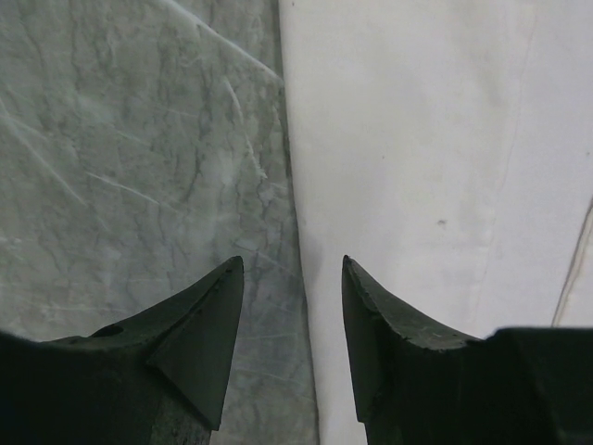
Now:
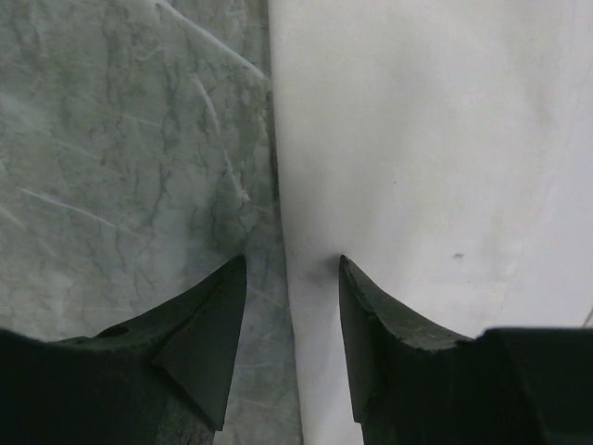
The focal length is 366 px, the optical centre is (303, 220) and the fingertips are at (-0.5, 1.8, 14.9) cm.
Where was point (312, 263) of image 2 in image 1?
[320, 234]
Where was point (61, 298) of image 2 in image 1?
[110, 270]
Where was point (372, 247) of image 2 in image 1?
[369, 216]
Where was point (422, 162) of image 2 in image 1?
[404, 141]
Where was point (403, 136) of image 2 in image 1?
[386, 120]
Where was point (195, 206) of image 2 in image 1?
[223, 184]
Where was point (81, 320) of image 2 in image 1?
[125, 291]
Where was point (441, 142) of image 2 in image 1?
[417, 123]
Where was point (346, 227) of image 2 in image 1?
[347, 200]
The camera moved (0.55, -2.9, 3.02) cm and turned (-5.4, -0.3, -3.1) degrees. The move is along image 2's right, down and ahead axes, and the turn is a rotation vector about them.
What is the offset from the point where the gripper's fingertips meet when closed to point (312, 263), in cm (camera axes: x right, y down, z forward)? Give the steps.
In image 1: (320, 234)
Lens distortion: small
Corrected for the turn = (320, 234) rotated by (5.4, 0.3, 3.1) degrees = (322, 200)
Parallax in y = 200 − 263 = -63 px
Pixels from centre = 200 − 220 = -20 px
Depth = (focal length × move down − pixels from centre × move ahead) ÷ parallax = (366 × (-2.9) − (-20) × 3.02) ÷ (-63) = (-1061.4 − (-60.4)) ÷ (-63) = -1001 ÷ (-63) = 15.9 cm
Right of the camera = (x − centre x) × depth ÷ focal length = (312 − 303) × 15.9 ÷ 366 = 0.4 cm
Down from the camera = (y − centre y) × depth ÷ focal length = (263 − 220) × 15.9 ÷ 366 = 1.9 cm
From the fingertips = (right, down, depth) − fingertips = (0.4, 1.9, 15.9) − (-0.5, 1.8, 14.9) = (0.9, 0.1, 1.0) cm
Is that point where the fingertips would close? maybe
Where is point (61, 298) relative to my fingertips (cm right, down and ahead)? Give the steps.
In image 1: (110, 270)
Lens distortion: small
Corrected for the turn = (110, 270) rotated by (5.4, 0.3, 3.1) degrees = (112, 225)
Parallax in y = 225 − 298 = -73 px
Pixels from centre = 225 − 220 = 5 px
Depth = (focal length × move down − pixels from centre × move ahead) ÷ parallax = (366 × (-2.9) − 5 × 3.02) ÷ (-73) = (-1061.4 − 15.1) ÷ (-73) = -1076.5 ÷ (-73) = 14.7 cm
Right of the camera = (x − centre x) × depth ÷ focal length = (61 − 303) × 14.7 ÷ 366 = -9.7 cm
Down from the camera = (y − centre y) × depth ÷ focal length = (298 − 220) × 14.7 ÷ 366 = 3.1 cm
From the fingertips = (right, down, depth) − fingertips = (-9.7, 3.1, 14.7) − (-0.5, 1.8, 14.9) = (-9.2, 1.3, -0.2) cm
Is that point where the fingertips would close? no
